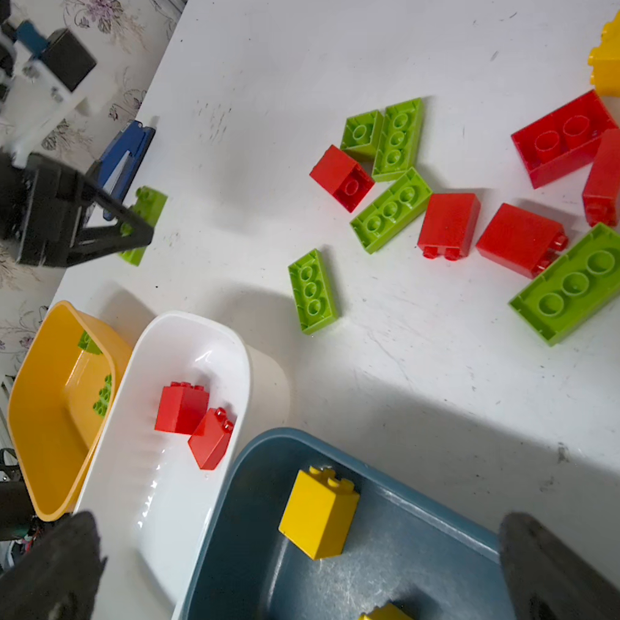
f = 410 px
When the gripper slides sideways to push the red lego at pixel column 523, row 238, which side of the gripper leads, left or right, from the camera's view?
right
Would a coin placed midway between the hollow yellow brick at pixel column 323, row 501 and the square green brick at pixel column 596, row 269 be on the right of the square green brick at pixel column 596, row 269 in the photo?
no
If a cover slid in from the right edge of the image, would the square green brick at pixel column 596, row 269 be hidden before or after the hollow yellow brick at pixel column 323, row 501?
before
